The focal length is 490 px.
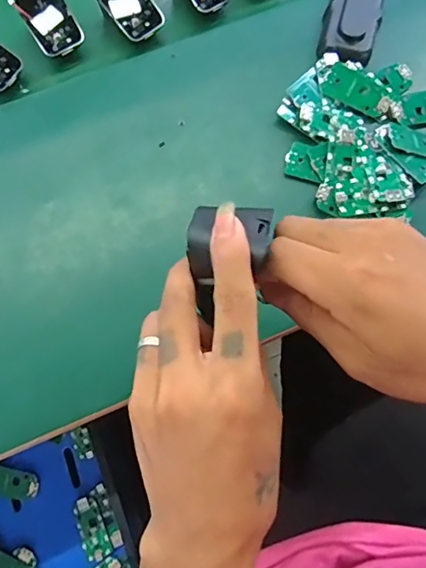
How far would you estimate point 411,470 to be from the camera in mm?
559

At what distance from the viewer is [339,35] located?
449mm

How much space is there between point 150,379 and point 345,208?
263 millimetres

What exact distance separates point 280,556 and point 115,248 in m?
0.334

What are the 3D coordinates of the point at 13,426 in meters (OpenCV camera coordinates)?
(-0.157, 0.110, 0.381)

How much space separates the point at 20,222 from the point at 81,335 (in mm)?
115

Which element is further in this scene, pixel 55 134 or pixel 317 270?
pixel 55 134

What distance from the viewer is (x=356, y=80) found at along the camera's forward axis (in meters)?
0.448

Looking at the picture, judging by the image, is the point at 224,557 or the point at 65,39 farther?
the point at 65,39

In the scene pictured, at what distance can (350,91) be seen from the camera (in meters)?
0.447

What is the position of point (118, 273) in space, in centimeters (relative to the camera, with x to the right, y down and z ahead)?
(-8.2, -1.1, 41.5)

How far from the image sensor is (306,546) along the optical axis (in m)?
0.498

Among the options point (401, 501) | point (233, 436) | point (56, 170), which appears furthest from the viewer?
point (401, 501)

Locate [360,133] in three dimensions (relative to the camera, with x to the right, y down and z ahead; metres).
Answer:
(0.132, -0.138, 0.441)

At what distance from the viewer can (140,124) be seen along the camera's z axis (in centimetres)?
43.6

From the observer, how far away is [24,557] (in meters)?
0.555

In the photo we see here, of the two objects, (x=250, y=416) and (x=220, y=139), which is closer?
(x=250, y=416)

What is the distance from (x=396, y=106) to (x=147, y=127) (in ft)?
0.758

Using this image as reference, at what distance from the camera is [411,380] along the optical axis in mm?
230

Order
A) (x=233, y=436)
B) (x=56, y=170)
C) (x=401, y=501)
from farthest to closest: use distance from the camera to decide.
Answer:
(x=401, y=501)
(x=56, y=170)
(x=233, y=436)

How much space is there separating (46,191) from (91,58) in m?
0.157

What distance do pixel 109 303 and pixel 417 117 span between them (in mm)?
330

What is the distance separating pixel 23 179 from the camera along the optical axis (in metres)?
0.421
